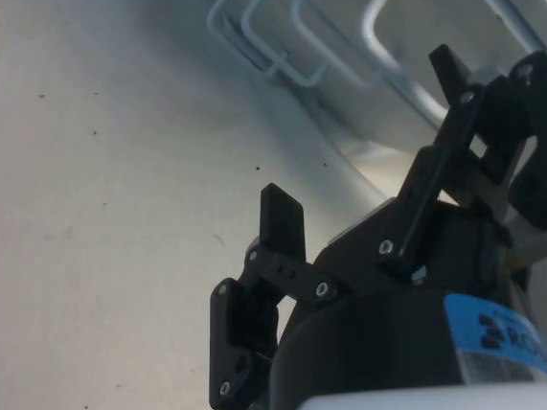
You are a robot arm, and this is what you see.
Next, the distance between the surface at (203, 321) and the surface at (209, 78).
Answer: 229 millimetres
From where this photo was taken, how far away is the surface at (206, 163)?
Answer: 523 millimetres
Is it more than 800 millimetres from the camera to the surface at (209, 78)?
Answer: no
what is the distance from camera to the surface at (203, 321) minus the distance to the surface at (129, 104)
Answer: 76 millimetres
